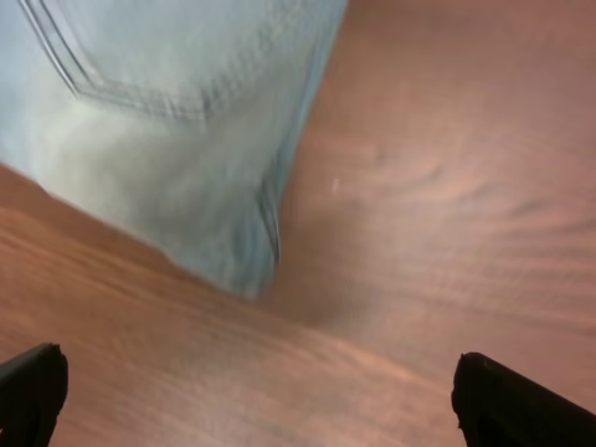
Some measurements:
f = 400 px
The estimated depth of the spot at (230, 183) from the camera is 25.1 cm.
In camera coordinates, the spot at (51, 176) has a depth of 25.8 cm.
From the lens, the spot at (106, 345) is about 26.6 cm away.
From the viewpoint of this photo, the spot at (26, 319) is 26.7 cm away.
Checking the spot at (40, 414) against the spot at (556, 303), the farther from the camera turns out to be the spot at (556, 303).
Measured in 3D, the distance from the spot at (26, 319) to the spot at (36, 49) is 18.6 cm.
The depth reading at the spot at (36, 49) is 25.3 cm.
